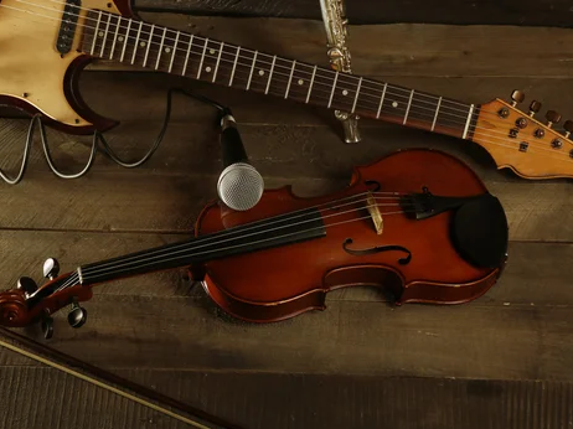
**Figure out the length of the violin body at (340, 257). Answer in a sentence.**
It's 35.2 centimetres long.

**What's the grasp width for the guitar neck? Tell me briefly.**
4.5 centimetres, roughly.

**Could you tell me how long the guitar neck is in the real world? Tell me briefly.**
Estimated 48.0 centimetres.

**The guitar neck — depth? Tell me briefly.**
Depth: 124.8 centimetres.

